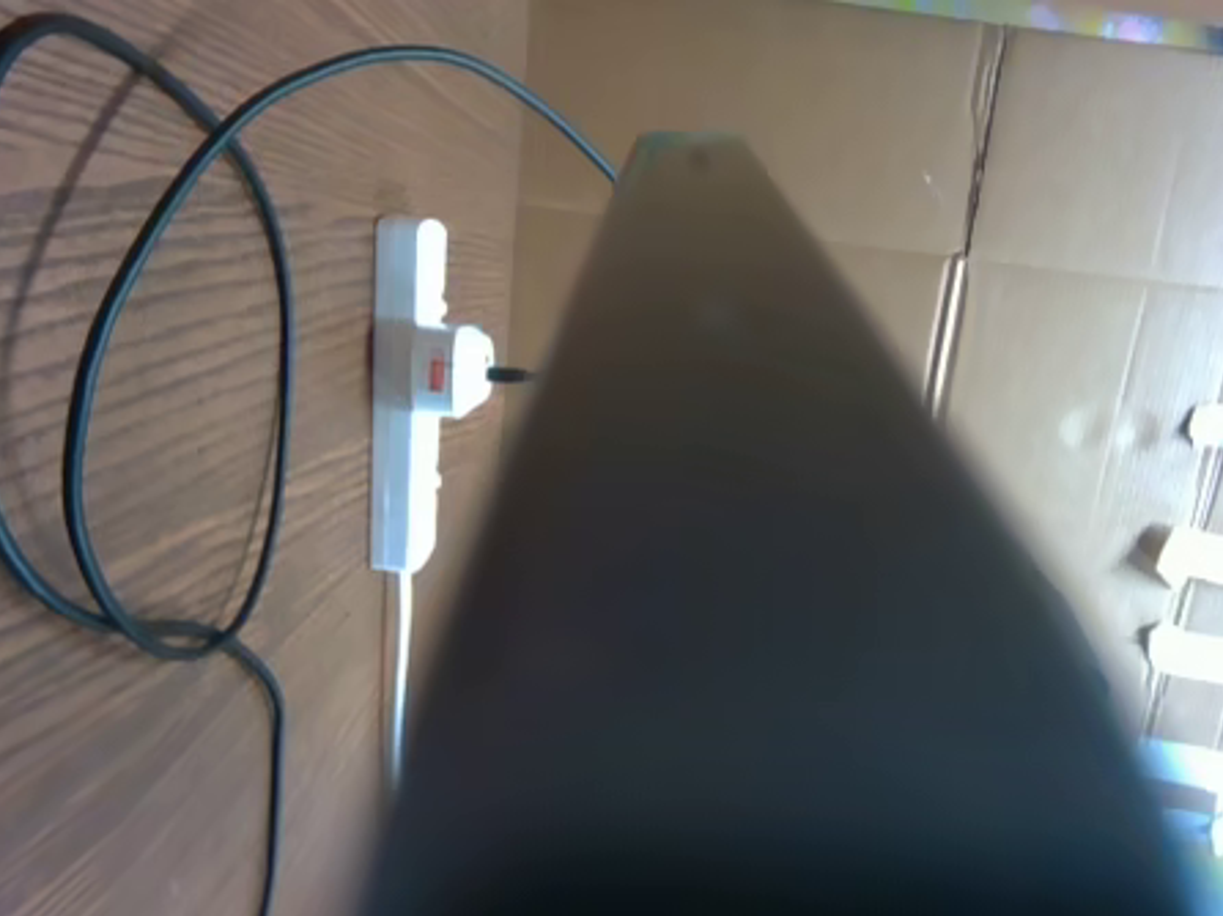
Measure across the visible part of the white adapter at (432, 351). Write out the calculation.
Real size ≈ 20.3 cm
Edge pixels: (430, 558), (434, 221)
Size in the image = √((434 - 430)² + (558 - 221)²) = 337 px
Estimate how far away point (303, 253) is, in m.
0.393
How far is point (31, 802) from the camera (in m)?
0.251
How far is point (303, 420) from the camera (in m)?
0.411
